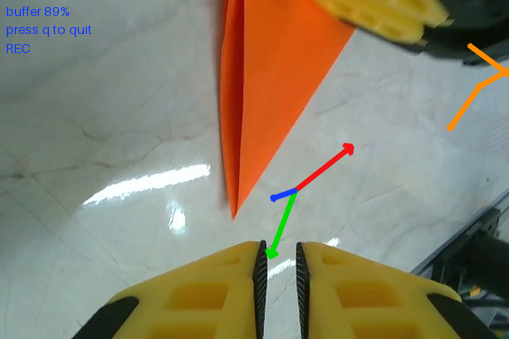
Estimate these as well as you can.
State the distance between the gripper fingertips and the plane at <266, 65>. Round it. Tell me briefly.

The plane at <266, 65> is 8 cm away.

